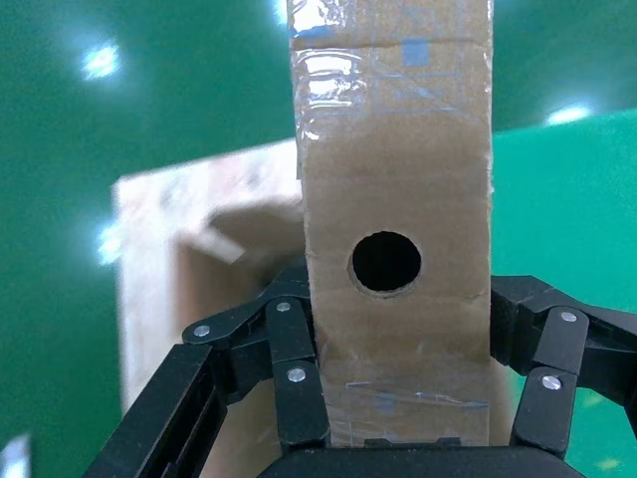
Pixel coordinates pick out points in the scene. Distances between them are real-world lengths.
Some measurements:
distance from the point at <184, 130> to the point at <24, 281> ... 311 millimeters
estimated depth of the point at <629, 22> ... 559 millimeters
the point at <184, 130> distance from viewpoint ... 645 millimeters
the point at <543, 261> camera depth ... 533 millimeters
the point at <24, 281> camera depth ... 652 millimeters
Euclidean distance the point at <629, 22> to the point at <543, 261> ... 359 millimeters
